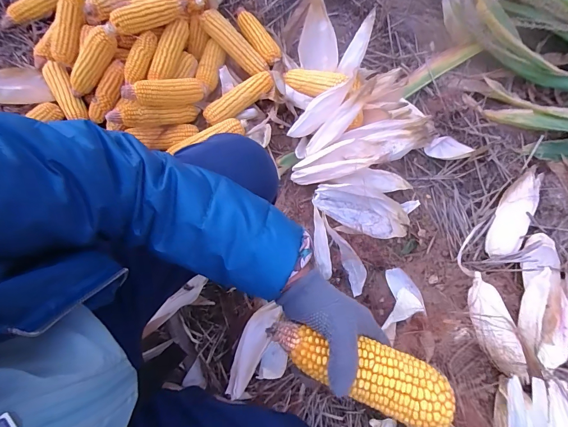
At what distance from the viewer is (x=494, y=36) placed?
2.526 feet

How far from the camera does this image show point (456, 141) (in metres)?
0.800

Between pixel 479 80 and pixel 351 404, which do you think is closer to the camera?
pixel 351 404

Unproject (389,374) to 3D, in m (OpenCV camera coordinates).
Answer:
(0.096, 0.146, 0.300)

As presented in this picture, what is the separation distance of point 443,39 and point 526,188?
0.442 m

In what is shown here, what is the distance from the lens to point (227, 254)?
30.5 cm

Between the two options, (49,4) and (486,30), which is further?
(49,4)

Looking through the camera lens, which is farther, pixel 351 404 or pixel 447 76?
pixel 447 76

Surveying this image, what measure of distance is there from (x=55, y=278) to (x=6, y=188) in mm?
64

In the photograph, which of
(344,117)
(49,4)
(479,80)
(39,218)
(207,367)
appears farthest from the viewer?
(49,4)

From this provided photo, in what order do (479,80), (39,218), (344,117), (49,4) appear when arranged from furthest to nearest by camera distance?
(49,4) > (479,80) > (344,117) > (39,218)

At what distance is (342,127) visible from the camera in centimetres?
73.3

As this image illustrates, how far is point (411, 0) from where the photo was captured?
888mm

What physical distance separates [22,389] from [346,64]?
31.07 inches

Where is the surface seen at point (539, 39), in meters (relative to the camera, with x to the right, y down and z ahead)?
(0.627, -0.428, 0.811)

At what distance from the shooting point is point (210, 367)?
2.134ft

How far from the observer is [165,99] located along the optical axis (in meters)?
0.763

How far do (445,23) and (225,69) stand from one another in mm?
594

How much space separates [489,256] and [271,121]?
586mm

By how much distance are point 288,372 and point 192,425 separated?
34.3 cm

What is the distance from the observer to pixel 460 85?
0.801 meters

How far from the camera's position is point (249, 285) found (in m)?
0.330

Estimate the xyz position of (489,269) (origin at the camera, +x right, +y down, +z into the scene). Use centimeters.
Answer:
(43.2, 11.9, 69.4)
